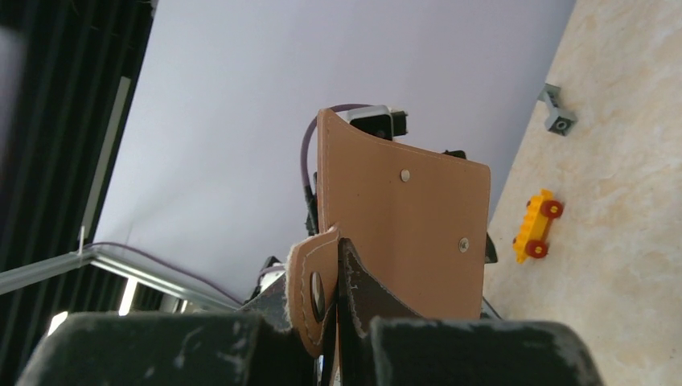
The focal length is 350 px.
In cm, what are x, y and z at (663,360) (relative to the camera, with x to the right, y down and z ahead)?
(27.4, 14.0, 29.2)

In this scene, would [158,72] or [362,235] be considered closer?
[362,235]

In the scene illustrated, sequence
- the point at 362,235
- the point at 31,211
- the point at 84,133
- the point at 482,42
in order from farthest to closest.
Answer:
the point at 84,133 > the point at 31,211 > the point at 482,42 > the point at 362,235

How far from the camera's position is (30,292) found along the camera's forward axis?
210.4 centimetres

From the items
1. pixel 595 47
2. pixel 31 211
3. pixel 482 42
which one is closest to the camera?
pixel 595 47

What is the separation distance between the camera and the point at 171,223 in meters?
0.90

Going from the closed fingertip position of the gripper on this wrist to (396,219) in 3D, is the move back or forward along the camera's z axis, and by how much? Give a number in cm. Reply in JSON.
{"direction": "forward", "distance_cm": 2.2}

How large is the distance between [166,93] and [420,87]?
62.0cm

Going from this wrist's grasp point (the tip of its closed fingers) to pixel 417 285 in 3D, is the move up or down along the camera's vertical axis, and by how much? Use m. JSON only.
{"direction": "down", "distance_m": 0.025}

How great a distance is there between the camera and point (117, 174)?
895 mm

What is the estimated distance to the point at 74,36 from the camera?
1875 millimetres

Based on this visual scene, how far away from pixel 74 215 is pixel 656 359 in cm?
269.4

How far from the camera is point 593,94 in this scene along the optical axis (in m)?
0.53

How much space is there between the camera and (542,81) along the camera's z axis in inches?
30.39

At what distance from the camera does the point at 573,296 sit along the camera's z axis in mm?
426

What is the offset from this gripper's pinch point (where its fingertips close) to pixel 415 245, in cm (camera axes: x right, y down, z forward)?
(4.2, 0.5, 3.1)

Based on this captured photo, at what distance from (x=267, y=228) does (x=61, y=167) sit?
187.2 centimetres

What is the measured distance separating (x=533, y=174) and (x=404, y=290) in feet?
1.88

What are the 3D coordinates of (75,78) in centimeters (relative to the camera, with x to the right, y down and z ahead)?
(-146.5, -64.4, 189.0)

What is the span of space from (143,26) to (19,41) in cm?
74.0

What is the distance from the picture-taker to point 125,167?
2.922 ft

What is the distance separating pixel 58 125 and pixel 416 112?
2035 millimetres

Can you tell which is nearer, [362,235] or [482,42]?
[362,235]

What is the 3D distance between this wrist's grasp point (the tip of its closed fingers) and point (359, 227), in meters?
0.01

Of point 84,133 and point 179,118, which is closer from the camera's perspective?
point 179,118

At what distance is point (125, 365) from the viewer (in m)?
0.03

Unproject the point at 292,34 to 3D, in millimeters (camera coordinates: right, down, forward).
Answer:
(-115, -378, 812)
